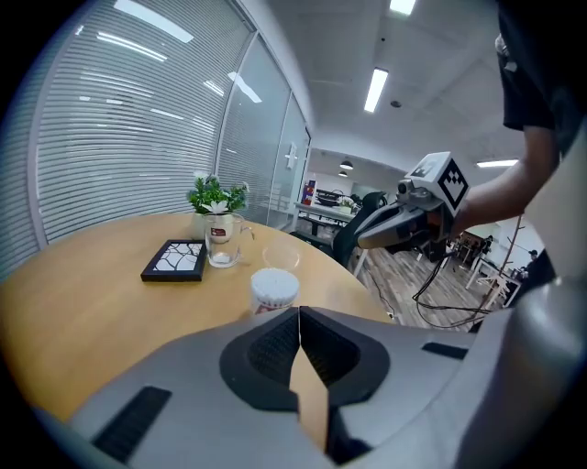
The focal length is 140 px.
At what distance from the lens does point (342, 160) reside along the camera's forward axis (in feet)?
12.77

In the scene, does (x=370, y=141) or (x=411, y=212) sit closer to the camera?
(x=411, y=212)

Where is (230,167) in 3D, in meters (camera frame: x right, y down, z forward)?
(-0.587, -0.631, 1.115)

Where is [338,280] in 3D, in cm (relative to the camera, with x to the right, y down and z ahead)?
(10.1, 10.4, 30.5)

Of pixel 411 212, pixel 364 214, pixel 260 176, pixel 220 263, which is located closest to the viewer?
pixel 411 212

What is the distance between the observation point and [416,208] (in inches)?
6.39

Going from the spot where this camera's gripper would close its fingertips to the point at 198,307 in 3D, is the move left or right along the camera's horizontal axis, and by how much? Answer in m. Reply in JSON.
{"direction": "left", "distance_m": 0.149}

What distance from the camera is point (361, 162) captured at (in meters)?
3.73

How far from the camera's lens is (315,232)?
1486 mm

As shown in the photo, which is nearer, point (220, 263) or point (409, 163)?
point (220, 263)

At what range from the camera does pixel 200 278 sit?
0.693ft

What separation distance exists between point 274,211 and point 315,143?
2.49 meters

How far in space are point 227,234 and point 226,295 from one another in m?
0.10

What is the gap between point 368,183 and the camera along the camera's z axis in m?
3.94

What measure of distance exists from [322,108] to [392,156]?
87.93 inches

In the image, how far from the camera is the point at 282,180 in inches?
92.71

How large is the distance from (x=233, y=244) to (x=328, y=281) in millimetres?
217

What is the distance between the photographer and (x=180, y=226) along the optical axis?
0.40 metres

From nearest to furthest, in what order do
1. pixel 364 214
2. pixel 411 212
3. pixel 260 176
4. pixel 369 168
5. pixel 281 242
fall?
pixel 411 212, pixel 281 242, pixel 364 214, pixel 260 176, pixel 369 168

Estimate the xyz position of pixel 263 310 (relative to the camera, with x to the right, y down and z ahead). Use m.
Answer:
(-0.033, 0.078, 0.134)

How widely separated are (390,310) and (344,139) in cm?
388.5

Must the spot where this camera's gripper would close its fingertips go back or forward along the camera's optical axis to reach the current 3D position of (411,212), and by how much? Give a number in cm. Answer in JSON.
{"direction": "forward", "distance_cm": 5.2}

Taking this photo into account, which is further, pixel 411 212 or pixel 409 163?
pixel 409 163

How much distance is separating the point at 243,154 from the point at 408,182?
1449 millimetres

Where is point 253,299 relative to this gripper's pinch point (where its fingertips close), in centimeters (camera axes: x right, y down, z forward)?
(-5.3, 1.5, 2.9)

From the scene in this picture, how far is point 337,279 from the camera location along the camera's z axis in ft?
1.00

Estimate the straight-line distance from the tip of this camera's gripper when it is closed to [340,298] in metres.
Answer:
0.17
